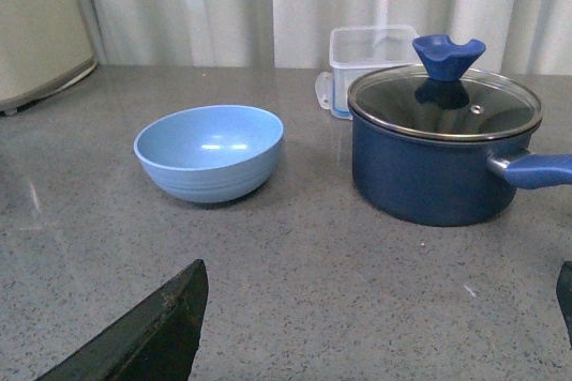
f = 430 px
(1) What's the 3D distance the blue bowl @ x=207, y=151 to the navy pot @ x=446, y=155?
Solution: 10.0 in
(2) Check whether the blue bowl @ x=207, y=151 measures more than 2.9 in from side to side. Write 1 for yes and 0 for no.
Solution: 1
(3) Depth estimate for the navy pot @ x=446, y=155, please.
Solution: 12.7 in
